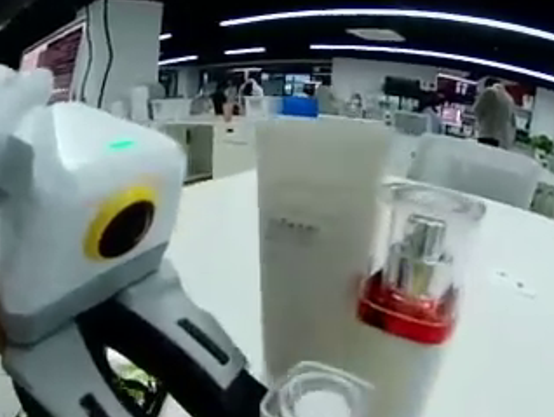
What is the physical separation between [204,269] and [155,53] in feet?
15.183

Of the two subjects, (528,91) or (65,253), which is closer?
(65,253)

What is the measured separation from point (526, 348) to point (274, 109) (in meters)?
2.879

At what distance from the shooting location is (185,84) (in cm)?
533.1

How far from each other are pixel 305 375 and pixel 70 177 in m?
0.085

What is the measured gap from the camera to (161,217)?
121mm

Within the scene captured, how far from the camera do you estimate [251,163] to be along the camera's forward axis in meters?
2.914

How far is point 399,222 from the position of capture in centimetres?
12.4

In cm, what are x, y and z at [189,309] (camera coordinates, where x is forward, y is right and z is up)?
(15.3, -3.9, -4.3)

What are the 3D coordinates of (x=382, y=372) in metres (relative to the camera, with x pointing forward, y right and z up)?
(0.122, 0.039, -0.060)

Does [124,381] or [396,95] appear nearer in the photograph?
[124,381]

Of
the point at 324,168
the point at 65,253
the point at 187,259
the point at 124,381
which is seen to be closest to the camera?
the point at 65,253

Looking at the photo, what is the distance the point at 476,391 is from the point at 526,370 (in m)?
0.070

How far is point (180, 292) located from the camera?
0.157m

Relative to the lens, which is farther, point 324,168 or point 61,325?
point 324,168

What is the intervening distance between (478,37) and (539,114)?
144.6 centimetres

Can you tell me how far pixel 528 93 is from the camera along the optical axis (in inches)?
172.76

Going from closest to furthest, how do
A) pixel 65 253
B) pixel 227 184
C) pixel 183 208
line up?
pixel 65 253
pixel 183 208
pixel 227 184

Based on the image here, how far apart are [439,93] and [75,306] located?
508.7 centimetres

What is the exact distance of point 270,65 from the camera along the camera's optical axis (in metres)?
5.428

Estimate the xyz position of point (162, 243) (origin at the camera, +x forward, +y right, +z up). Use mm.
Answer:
(138, -45, -12)

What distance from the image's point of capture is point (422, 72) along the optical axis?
16.057ft

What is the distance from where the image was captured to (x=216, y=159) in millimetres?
3134
